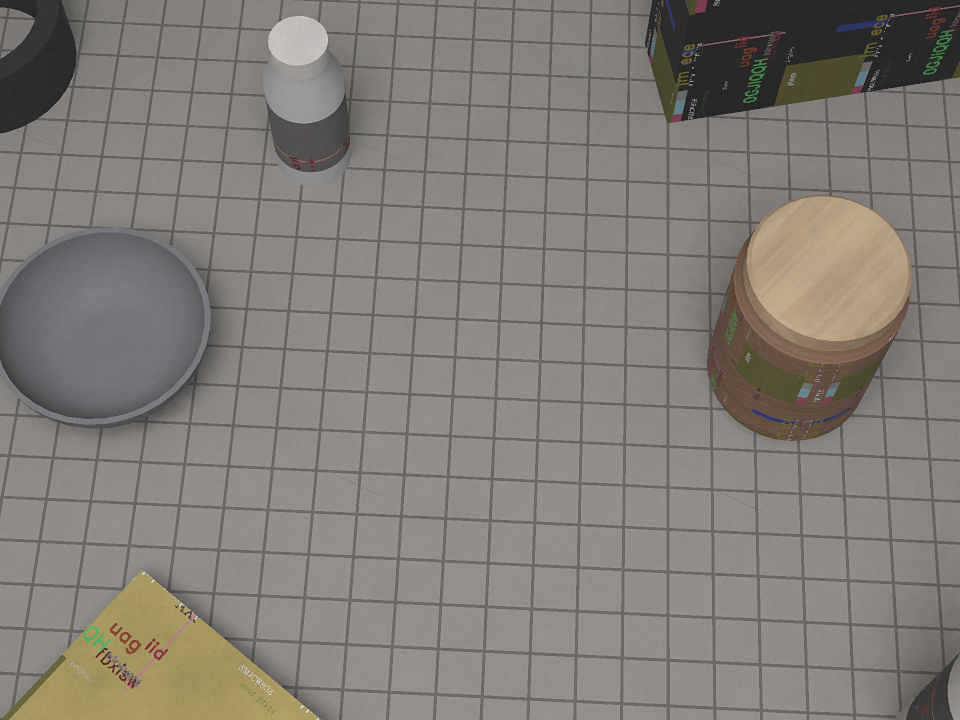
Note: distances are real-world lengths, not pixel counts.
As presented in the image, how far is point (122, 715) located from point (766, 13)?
0.48m

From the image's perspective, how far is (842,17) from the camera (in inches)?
35.58

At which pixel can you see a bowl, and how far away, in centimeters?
(102, 327), 90.5 centimeters

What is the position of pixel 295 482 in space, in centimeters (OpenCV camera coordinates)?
(-9.4, 6.3, 87.4)

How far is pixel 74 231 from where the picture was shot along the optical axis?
0.93m

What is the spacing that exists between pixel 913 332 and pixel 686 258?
0.417ft

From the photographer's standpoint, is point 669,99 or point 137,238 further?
point 669,99

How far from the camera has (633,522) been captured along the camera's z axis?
86.8 centimetres

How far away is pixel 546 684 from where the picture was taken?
83.2 cm

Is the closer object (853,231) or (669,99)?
(853,231)

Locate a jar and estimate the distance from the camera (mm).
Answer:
(808,316), 783 mm

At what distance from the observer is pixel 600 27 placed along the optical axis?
995 mm

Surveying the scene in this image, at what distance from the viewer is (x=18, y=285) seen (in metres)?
0.89

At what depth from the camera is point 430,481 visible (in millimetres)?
876

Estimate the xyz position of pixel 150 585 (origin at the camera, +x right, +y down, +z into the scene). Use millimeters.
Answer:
(-159, 109, 827)

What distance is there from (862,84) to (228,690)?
48.6cm

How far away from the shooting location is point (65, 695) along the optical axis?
0.80 meters

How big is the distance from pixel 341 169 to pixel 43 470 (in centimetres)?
22.9

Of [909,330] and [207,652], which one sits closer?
[207,652]
